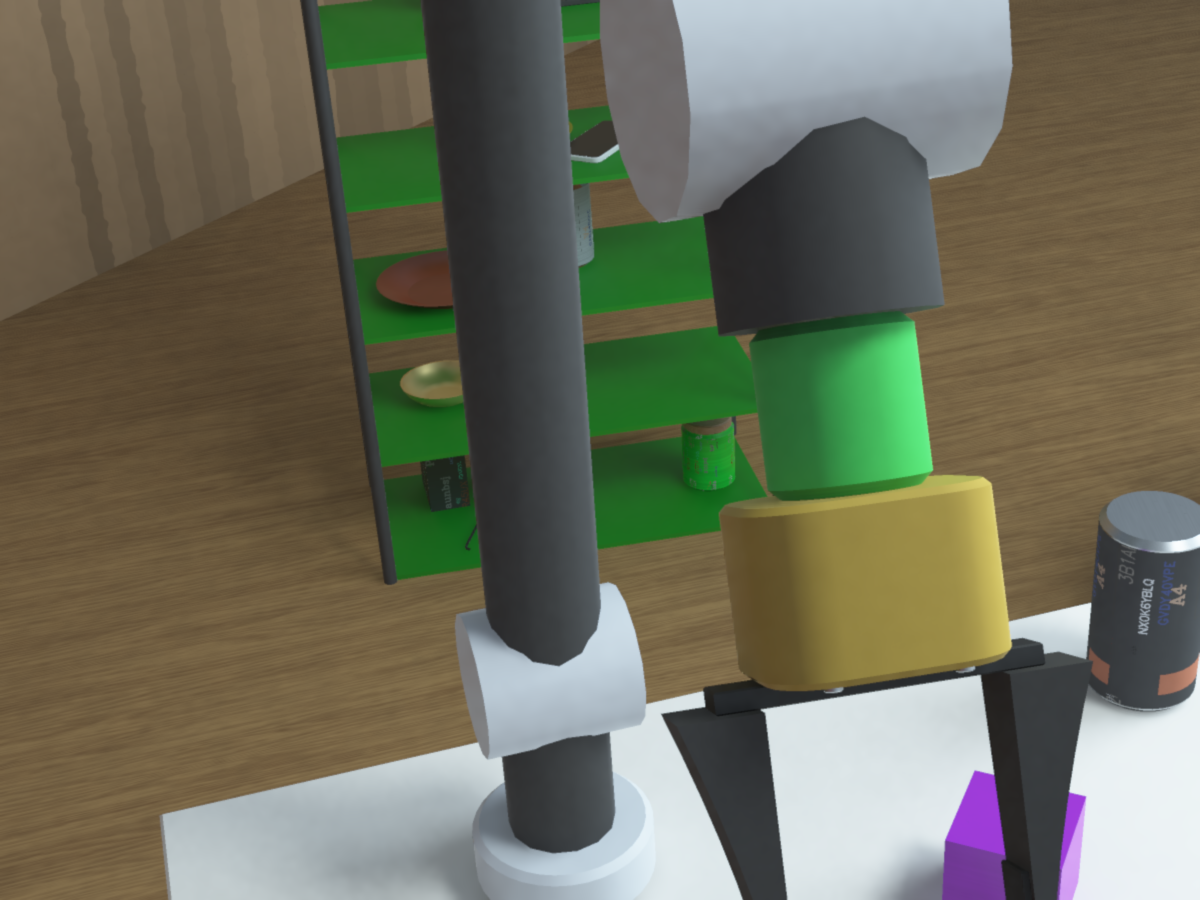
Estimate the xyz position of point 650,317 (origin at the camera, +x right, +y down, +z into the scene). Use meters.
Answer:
(0.095, -0.250, 3.304)

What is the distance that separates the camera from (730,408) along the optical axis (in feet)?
8.335

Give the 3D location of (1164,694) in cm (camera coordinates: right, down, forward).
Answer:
(34.0, 14.7, 105.6)

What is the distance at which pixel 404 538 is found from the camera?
2644mm

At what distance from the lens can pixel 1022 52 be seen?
4.619 metres

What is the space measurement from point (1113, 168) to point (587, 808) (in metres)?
3.225

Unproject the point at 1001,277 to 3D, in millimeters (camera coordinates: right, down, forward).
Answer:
(772, -332, 3368)

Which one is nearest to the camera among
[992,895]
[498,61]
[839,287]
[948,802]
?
[839,287]

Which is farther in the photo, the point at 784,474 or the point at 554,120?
the point at 554,120

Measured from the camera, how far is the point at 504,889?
3.073 feet

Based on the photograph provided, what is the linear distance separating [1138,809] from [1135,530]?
159mm

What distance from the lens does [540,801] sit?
3.025 feet

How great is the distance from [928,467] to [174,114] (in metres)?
3.501

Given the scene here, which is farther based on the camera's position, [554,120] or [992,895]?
[992,895]

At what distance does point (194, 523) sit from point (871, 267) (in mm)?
2421

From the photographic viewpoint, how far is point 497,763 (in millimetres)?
1061

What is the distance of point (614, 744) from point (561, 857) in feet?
0.473

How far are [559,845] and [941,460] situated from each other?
1.927 m

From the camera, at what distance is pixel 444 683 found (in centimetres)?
232.9

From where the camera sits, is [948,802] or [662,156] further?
[948,802]

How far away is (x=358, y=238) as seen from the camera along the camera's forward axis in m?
3.744

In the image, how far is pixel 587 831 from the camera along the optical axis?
93.6cm

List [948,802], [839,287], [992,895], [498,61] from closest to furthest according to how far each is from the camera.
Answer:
1. [839,287]
2. [498,61]
3. [992,895]
4. [948,802]
